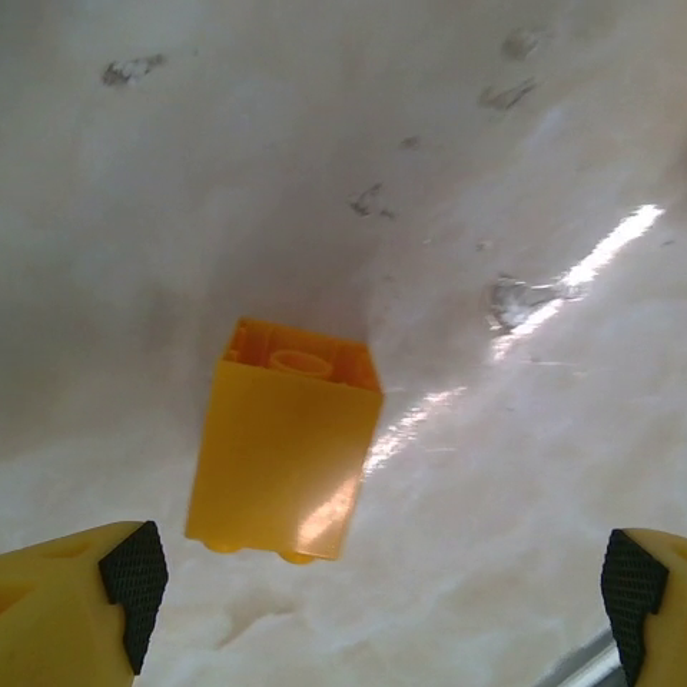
> Check whether the lone yellow lego @ 285,437 sits less than 50 millimetres away from the jaw tips. (yes/no)
Yes
